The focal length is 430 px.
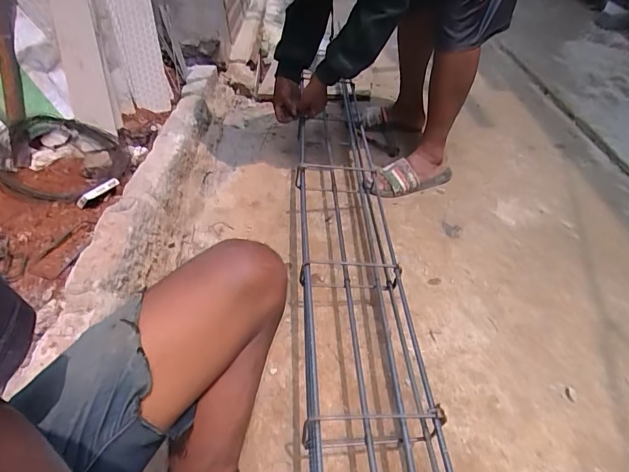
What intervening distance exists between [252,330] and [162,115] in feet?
3.925

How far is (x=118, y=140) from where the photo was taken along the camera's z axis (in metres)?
1.266

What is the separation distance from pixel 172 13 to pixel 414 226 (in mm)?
1241

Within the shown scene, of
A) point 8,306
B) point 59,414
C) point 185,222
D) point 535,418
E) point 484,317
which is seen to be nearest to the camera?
point 8,306

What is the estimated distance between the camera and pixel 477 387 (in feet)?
2.534

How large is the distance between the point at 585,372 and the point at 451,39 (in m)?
0.773

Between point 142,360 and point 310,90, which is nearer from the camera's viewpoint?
point 142,360

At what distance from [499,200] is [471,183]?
11.1cm

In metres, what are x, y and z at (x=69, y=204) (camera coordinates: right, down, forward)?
(-0.562, -0.071, 1.010)

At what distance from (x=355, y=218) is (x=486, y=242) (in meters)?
0.334

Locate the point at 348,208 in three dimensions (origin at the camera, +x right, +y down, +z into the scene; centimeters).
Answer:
(9.5, -7.6, 118.1)

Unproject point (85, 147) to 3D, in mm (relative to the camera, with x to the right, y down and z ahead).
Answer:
(-644, -249, 1240)

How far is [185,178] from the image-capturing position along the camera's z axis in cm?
115.0

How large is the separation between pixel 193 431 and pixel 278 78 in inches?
43.94

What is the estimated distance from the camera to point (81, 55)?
1318 mm

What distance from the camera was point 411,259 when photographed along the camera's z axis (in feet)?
3.340

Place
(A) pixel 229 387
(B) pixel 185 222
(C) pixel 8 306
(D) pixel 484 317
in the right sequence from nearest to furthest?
(C) pixel 8 306 → (A) pixel 229 387 → (D) pixel 484 317 → (B) pixel 185 222

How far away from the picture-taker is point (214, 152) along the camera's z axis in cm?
137.7

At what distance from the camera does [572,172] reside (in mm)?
1260

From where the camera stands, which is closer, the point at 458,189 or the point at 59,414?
the point at 59,414

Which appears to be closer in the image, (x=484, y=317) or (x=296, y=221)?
(x=484, y=317)

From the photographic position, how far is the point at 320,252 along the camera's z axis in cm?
109.7

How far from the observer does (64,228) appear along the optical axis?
3.100 ft
